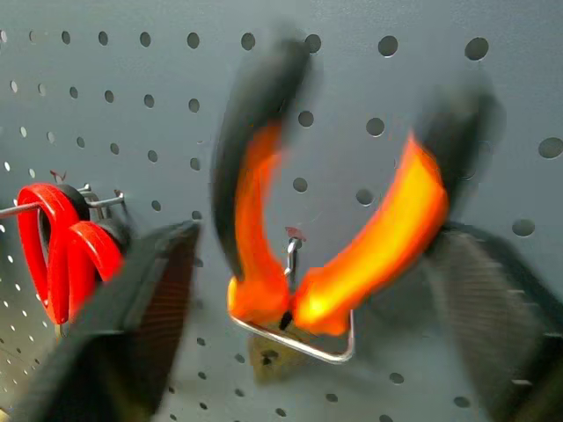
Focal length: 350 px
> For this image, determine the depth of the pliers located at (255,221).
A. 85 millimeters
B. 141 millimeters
A
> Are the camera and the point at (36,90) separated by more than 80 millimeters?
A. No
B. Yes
B
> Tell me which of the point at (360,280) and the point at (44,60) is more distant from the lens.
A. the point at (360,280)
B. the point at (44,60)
B
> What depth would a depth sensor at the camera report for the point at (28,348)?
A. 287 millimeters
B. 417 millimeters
A
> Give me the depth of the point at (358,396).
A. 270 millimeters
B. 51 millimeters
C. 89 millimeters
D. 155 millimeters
D
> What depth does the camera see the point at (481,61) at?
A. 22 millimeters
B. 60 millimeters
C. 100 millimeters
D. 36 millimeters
C
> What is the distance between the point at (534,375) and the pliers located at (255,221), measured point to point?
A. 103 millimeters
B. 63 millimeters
B
